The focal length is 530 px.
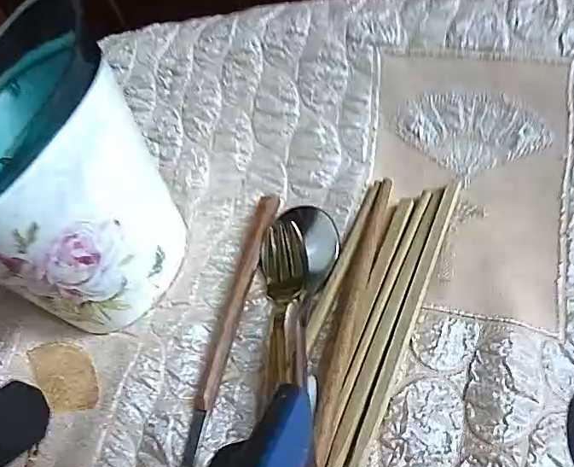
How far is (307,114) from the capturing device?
0.287m

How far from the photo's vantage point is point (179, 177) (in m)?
0.322

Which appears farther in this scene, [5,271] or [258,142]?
[258,142]

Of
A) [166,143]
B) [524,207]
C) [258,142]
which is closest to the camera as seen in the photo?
[524,207]

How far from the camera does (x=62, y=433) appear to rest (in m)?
0.243

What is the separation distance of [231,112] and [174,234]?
0.269ft

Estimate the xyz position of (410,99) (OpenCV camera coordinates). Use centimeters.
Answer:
(6.1, -6.9, 25.8)

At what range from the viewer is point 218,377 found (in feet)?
0.741

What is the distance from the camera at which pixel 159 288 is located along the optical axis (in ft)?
0.901

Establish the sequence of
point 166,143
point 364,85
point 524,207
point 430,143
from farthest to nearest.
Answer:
point 166,143
point 364,85
point 430,143
point 524,207

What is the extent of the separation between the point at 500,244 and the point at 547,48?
3.99 inches

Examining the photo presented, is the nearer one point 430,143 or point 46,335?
point 430,143

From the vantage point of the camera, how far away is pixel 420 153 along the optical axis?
252 millimetres

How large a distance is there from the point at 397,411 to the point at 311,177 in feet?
0.434

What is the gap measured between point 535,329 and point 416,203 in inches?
3.31

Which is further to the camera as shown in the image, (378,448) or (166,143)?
(166,143)

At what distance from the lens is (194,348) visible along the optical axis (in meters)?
0.242

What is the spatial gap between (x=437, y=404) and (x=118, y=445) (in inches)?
5.85

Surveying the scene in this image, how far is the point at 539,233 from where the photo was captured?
204mm

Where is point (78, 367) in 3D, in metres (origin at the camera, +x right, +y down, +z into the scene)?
(-0.117, 0.069, 0.267)

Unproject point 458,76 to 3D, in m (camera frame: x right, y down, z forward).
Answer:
(0.082, -0.079, 0.244)

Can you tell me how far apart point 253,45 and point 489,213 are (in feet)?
0.578

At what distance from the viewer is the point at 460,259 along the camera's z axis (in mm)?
214
